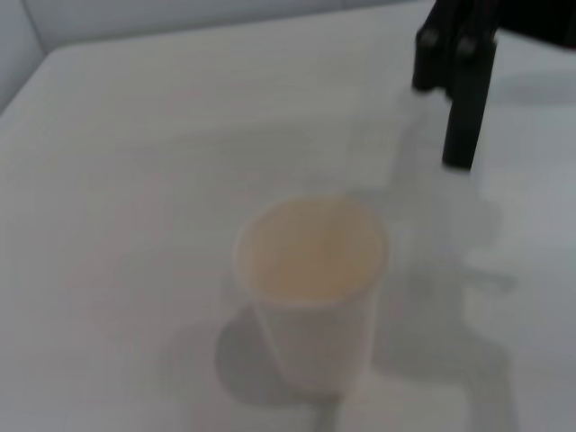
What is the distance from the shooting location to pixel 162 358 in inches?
12.34

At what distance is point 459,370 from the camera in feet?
0.937

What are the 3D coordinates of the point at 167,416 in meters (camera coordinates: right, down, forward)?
(-0.059, 0.102, 0.285)

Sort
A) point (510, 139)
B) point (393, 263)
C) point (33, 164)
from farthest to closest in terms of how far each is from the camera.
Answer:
point (33, 164)
point (510, 139)
point (393, 263)

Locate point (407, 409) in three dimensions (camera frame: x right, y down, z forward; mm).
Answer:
(62, 94, 272)

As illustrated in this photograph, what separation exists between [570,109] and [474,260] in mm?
209

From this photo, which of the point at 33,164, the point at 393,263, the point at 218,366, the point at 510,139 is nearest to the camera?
the point at 218,366

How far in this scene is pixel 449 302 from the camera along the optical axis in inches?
12.61

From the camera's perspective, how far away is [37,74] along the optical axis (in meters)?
0.656

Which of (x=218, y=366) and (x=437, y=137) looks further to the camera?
(x=437, y=137)

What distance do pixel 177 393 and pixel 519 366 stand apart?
17.8 centimetres

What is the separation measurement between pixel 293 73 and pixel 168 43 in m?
0.196

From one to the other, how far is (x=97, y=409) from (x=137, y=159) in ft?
0.807

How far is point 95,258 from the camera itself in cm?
38.8

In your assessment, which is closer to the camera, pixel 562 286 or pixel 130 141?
pixel 562 286

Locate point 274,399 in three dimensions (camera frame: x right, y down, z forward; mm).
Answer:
(-4, 94, 285)

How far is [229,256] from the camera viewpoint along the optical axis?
1.222 ft

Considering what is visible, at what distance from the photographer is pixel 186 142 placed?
1.631 feet

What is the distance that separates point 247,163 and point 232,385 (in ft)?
0.702

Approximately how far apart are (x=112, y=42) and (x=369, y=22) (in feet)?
1.066

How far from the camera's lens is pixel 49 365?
31.9cm

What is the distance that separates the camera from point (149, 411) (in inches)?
11.33

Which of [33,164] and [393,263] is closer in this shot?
[393,263]
